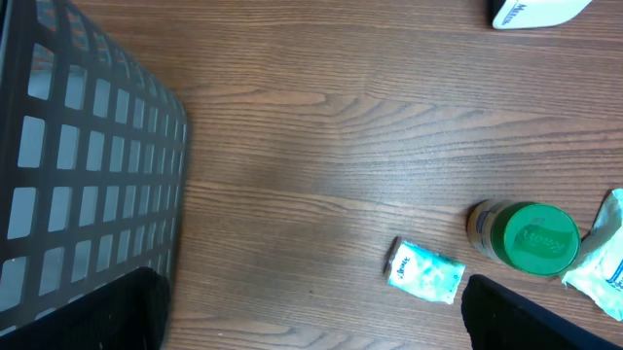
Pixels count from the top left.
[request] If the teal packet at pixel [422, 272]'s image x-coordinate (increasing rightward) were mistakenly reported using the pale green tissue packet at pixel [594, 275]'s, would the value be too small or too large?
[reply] too large
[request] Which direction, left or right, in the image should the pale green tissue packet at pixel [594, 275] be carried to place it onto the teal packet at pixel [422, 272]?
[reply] left
